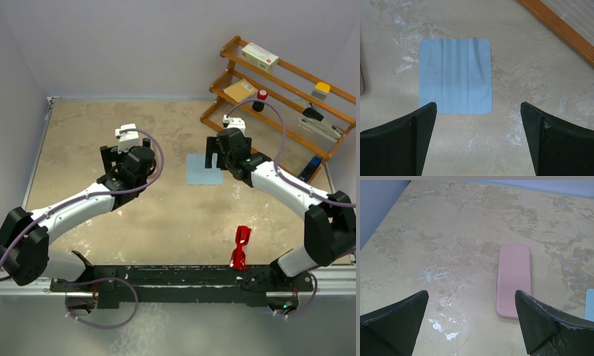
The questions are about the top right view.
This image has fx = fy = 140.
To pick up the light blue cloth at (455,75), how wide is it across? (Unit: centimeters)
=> 13.5 cm.
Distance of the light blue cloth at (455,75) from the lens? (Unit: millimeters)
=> 264 mm.
